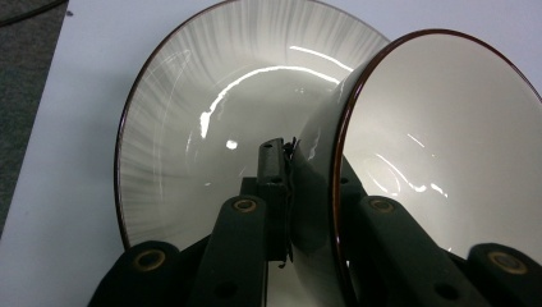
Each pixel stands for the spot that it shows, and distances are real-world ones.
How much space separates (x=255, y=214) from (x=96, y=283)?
0.07 meters

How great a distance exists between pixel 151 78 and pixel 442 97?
13.4cm

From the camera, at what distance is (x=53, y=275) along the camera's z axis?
0.09m

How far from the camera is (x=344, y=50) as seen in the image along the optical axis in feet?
0.53

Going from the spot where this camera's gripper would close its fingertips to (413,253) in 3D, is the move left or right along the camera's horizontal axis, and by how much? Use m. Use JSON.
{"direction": "right", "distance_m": 0.019}

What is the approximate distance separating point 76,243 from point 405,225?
108 millimetres

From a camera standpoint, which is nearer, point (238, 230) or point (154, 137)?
point (238, 230)

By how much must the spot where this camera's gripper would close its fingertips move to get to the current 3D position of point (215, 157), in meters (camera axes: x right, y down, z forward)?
(-0.035, -0.006, 0.012)

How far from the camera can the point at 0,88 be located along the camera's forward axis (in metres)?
0.61

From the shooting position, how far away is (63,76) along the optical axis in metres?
0.11

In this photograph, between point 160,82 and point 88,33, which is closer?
point 160,82

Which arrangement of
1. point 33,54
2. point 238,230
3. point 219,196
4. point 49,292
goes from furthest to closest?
point 33,54, point 219,196, point 49,292, point 238,230

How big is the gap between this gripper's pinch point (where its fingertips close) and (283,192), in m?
0.03

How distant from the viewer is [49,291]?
0.09 metres

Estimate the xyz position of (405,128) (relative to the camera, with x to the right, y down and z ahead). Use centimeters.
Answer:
(7.5, -1.4, 15.5)

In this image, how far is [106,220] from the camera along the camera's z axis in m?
0.10

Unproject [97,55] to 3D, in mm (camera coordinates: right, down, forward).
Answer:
(-77, -44, 123)

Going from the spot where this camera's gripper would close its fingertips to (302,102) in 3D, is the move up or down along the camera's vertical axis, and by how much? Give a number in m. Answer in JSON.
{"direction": "up", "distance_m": 0.036}

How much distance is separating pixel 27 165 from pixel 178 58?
0.221ft

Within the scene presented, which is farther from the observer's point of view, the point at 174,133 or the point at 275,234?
the point at 174,133

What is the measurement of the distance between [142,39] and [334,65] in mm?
104

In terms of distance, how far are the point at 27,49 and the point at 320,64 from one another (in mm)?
811

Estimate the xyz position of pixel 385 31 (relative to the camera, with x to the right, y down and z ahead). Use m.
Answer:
(0.091, -0.098, 0.220)

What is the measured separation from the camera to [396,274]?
0.05 metres

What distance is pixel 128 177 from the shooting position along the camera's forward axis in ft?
0.29

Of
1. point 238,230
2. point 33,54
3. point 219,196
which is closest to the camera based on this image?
point 238,230

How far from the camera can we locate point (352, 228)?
0.240 feet
